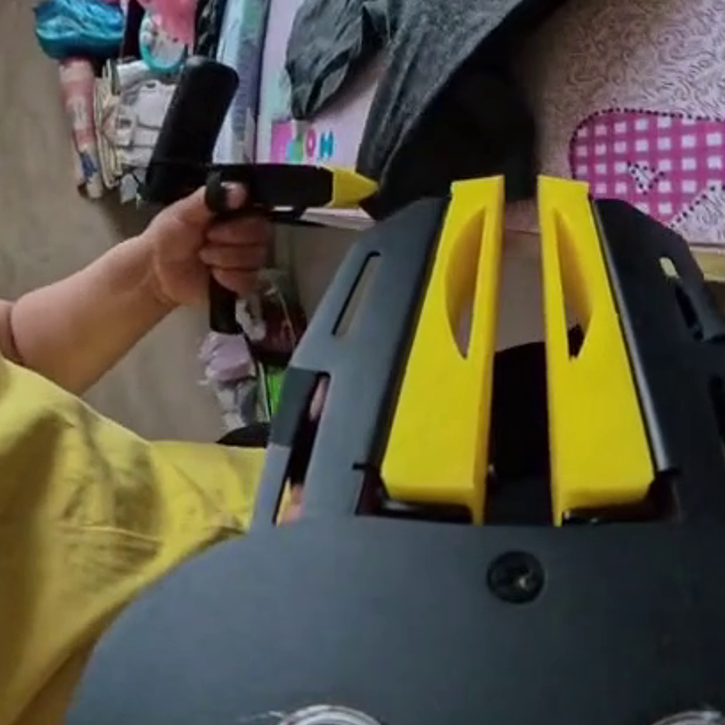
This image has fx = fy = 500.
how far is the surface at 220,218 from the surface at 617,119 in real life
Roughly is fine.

275 millimetres

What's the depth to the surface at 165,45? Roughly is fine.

1723 millimetres

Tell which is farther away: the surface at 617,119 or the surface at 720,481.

the surface at 617,119

